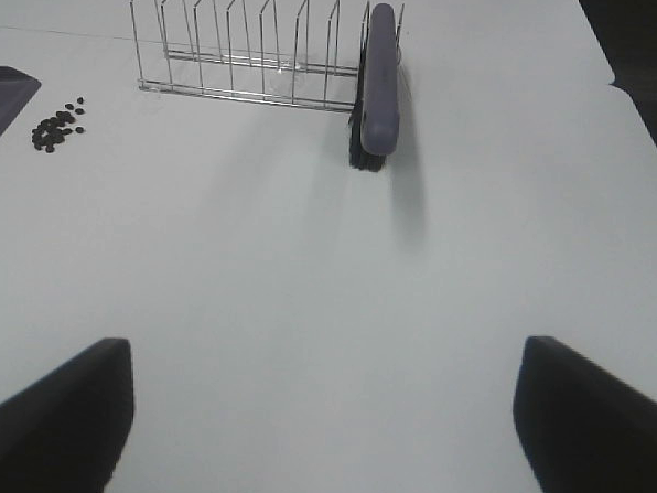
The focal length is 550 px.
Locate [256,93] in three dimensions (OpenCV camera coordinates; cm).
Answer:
(-8.7, -18.4, 65.7)

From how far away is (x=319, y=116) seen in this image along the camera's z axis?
0.63 meters

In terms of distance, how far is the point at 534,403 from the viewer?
0.12 m

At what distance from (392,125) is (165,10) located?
1.794 feet

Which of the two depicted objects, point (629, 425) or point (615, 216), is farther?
point (615, 216)

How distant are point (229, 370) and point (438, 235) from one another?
225 millimetres

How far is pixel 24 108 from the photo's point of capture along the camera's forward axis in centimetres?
60.9

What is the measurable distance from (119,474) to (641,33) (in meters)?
2.73

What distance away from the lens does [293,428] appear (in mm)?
375

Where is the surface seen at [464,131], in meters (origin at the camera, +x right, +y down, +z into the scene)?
(0.154, -0.130, 0.624)

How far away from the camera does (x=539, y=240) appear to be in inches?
20.08

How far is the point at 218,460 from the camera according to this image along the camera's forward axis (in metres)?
0.36

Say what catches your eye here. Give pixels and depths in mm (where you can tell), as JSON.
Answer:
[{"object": "brush", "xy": [376, 87], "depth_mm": 435}, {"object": "wire rack", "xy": [249, 53]}]

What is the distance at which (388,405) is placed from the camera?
39.0 cm

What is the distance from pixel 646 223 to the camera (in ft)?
1.75

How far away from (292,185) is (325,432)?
0.833 ft

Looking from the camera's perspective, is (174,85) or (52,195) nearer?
(52,195)

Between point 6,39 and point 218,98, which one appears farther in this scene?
point 6,39
